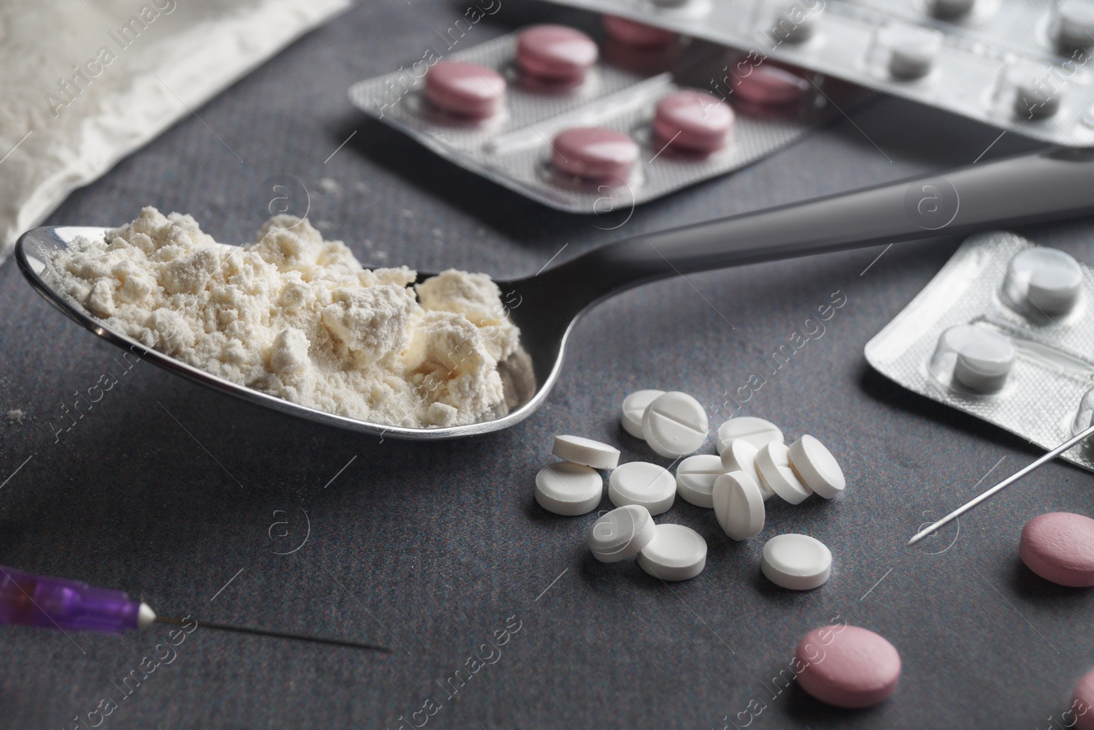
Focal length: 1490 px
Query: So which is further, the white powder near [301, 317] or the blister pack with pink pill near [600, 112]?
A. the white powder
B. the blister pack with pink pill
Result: B.
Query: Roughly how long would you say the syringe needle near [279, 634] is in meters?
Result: 0.022 m
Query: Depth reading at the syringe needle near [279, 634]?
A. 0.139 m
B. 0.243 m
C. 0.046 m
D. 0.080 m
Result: A.
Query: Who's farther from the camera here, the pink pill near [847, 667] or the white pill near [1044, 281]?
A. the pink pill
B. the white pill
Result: B.
